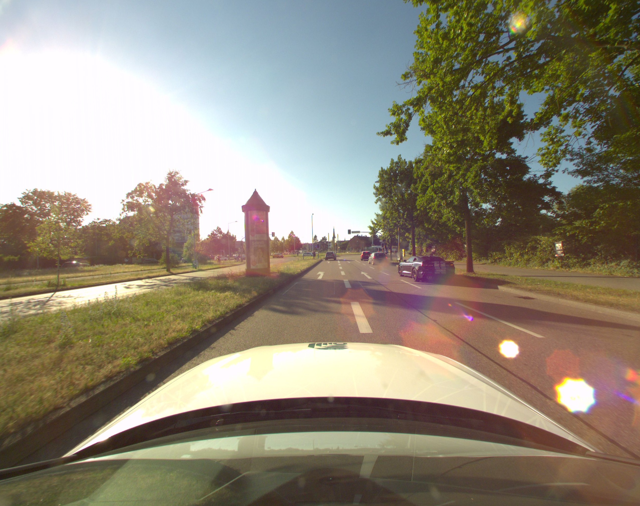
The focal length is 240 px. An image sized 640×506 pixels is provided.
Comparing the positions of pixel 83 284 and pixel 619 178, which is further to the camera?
pixel 83 284

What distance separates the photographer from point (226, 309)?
19.3 ft

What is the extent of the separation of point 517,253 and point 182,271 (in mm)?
31828

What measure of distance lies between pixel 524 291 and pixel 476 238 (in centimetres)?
1544

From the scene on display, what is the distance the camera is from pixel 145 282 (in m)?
18.0

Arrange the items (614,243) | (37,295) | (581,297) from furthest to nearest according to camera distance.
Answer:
(37,295) > (614,243) > (581,297)

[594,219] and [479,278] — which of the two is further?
[594,219]

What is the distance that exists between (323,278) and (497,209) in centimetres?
1020

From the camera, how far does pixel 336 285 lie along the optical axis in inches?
438

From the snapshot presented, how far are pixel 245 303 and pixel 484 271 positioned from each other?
1477 cm

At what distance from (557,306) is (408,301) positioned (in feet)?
12.8

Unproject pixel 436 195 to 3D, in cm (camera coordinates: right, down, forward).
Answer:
(681, -338, 1452)

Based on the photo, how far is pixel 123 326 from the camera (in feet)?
14.7

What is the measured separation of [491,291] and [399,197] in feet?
49.3

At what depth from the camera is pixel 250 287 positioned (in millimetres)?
9313

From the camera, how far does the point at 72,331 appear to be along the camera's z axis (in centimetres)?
427

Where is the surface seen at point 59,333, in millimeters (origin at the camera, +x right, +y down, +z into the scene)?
(-4513, 1377, 4073)

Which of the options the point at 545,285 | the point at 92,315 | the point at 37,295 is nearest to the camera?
the point at 92,315

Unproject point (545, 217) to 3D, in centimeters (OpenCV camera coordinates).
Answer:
(1689, -258, 1827)

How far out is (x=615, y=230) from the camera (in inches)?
442

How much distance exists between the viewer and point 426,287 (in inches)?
400

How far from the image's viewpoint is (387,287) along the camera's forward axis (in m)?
10.5

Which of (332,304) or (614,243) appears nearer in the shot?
(332,304)
